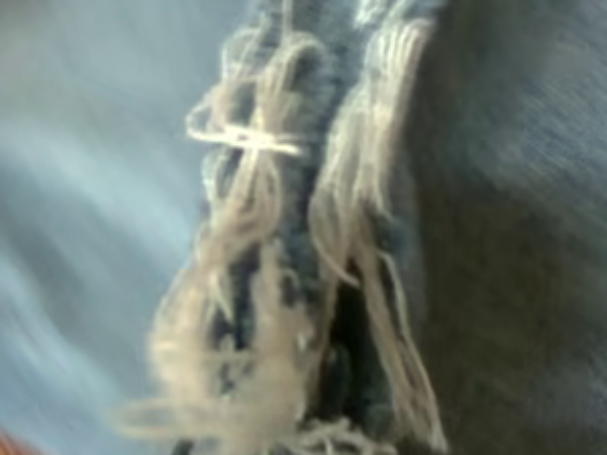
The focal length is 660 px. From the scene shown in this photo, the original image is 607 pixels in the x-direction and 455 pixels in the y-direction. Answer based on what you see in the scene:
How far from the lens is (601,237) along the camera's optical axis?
167 millimetres

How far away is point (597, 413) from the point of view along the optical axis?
0.531 feet

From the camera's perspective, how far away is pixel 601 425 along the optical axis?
0.528 feet

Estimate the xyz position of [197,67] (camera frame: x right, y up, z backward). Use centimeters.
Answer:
(-3.9, 5.8, -23.2)

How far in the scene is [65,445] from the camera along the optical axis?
23.2cm

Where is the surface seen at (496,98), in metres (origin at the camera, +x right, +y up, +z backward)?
(0.052, 0.035, -0.179)

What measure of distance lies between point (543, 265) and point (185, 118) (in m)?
0.128

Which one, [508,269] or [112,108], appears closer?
[508,269]

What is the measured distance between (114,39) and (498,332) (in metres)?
0.182

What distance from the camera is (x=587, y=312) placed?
0.544ft

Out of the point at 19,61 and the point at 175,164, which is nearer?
the point at 175,164

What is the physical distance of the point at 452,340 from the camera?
174mm

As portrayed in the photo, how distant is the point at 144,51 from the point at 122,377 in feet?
0.396

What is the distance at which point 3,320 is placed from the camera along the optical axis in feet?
0.831

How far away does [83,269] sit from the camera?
243 mm

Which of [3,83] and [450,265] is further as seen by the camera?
[3,83]

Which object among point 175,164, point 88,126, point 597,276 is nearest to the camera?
point 597,276

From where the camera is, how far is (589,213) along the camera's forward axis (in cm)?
16.8

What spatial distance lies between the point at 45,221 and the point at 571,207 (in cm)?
19.1

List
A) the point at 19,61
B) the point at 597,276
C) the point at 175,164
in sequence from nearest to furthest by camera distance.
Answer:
the point at 597,276 → the point at 175,164 → the point at 19,61

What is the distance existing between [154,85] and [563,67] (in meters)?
0.141

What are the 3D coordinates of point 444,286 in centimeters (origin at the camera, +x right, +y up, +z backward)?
(3.6, -1.5, -17.6)
